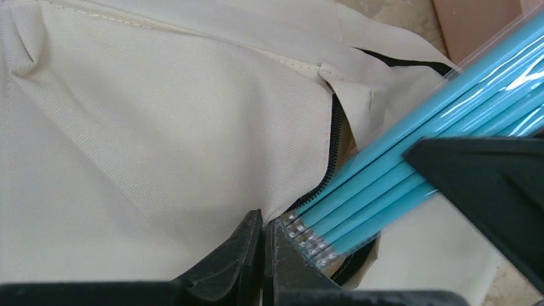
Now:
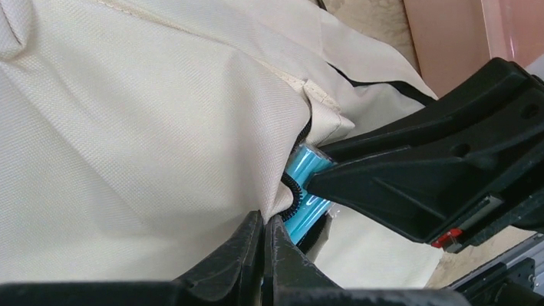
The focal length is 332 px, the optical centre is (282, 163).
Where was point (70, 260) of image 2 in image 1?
out of view
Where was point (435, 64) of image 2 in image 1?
hidden
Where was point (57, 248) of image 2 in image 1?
hidden
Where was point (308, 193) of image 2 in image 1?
moved
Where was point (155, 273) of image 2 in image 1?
out of view
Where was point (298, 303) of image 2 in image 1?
on the gripper
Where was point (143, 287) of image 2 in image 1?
on the gripper
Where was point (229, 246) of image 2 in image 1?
on the gripper
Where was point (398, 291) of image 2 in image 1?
on the gripper
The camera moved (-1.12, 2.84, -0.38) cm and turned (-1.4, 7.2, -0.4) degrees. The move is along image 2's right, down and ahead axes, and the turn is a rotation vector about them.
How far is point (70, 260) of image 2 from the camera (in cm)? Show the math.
Match in image 1: out of view, so can't triangulate
Estimated depth ≈ 18.1 cm
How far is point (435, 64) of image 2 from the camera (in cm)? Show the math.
Match in image 1: hidden, so can't triangulate
Estimated depth ≈ 36.4 cm
